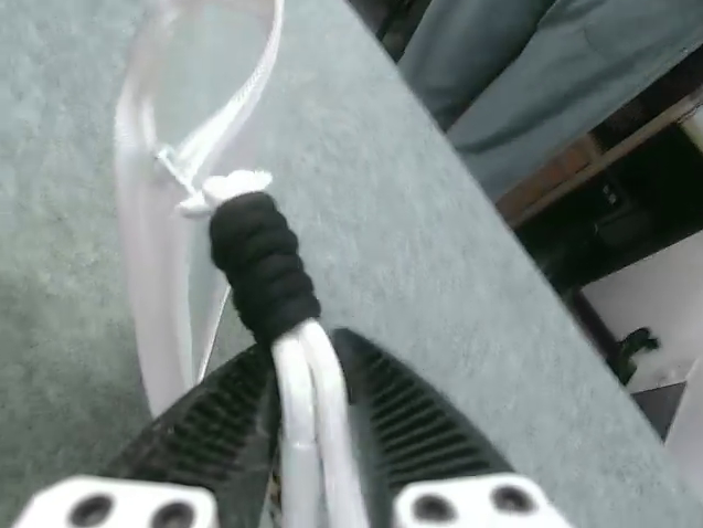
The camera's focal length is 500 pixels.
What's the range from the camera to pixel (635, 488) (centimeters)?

approx. 47 cm

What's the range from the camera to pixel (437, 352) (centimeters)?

approx. 42 cm

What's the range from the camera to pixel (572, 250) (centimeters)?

approx. 167 cm

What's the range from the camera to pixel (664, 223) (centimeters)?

approx. 145 cm

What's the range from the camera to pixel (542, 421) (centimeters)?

approx. 45 cm

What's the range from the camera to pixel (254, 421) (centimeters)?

approx. 10 cm

